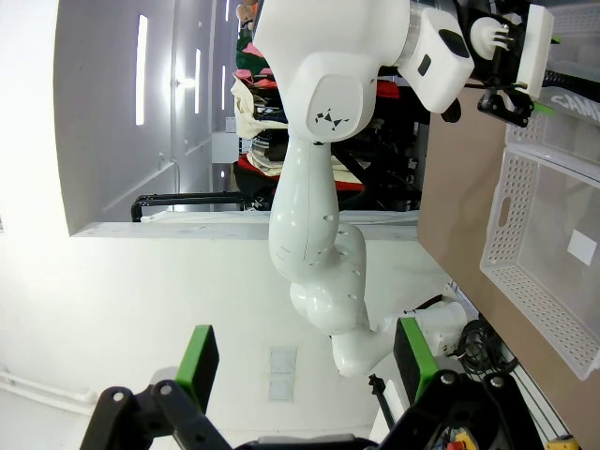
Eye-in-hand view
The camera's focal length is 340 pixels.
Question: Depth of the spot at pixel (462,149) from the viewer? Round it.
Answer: 0.7 metres

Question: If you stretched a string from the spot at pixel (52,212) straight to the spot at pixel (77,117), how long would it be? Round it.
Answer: 0.7 metres

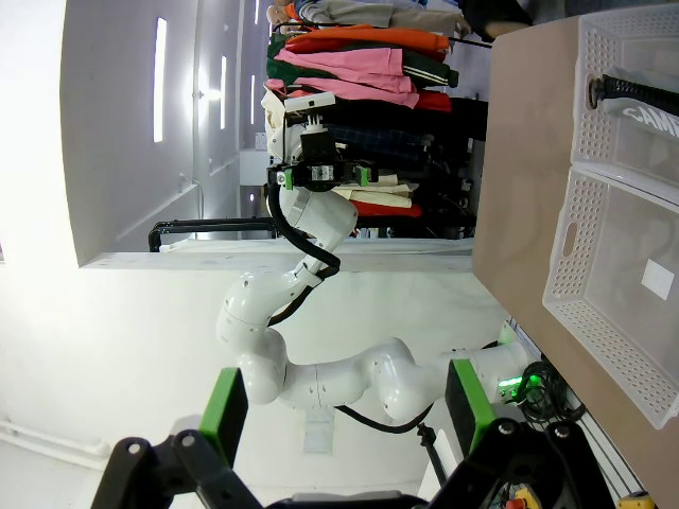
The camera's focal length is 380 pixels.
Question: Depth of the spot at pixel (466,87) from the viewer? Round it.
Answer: 2.7 metres

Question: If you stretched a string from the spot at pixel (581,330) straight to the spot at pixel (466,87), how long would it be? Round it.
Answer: 2.8 metres

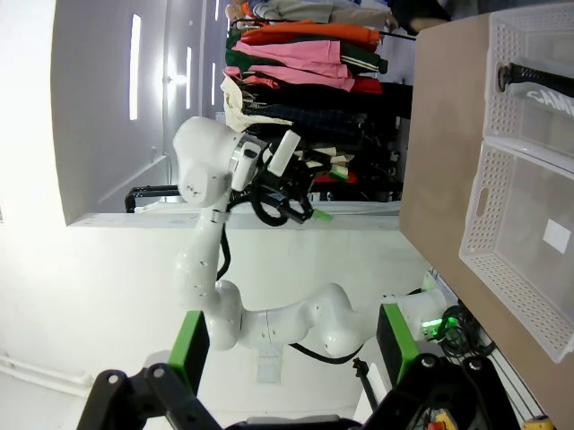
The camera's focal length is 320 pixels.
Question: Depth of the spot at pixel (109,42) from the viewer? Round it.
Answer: 2.1 metres

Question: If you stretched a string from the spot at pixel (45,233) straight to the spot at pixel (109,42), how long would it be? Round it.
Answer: 1.6 metres

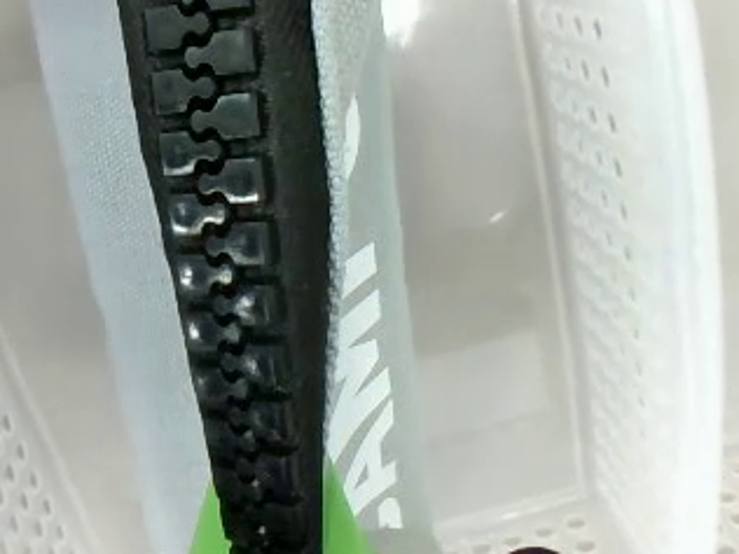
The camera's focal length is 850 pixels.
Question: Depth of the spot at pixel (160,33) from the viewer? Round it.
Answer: 0.1 metres

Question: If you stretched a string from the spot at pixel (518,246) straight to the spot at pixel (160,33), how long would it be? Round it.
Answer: 0.2 metres

